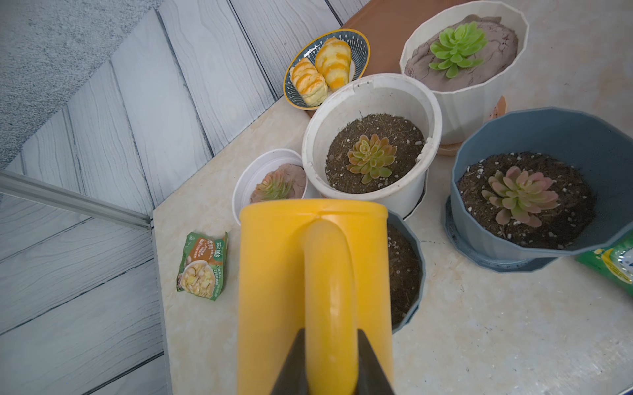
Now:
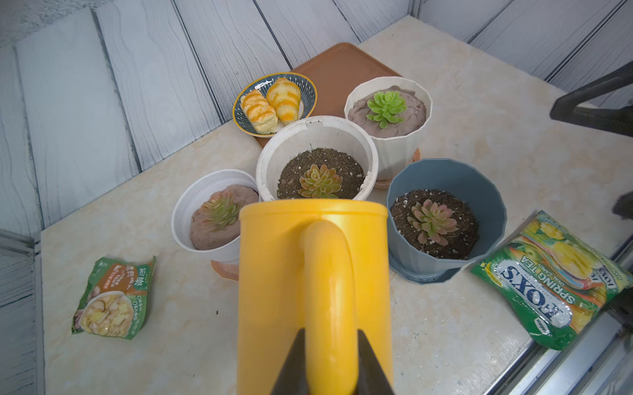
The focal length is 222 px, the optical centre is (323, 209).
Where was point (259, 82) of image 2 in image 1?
[307, 48]
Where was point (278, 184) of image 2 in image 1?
[326, 161]
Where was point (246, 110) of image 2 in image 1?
[295, 82]
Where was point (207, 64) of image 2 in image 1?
[255, 40]
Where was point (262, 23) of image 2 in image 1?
out of view
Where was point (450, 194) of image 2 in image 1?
[550, 157]
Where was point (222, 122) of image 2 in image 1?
[275, 100]
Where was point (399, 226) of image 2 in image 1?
[470, 202]
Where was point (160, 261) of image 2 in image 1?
[231, 236]
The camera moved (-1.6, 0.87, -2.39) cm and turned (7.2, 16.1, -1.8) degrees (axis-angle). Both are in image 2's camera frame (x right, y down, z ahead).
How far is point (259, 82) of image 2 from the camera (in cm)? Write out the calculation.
Same point in image 1: (307, 48)
Lens distortion: small, but non-square pixels can throw off triangulation
Depth ≈ 55.0 cm
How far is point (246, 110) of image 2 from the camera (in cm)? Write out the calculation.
Same point in image 1: (295, 82)
Lens distortion: small, but non-square pixels can throw off triangulation
Depth ≈ 49.4 cm
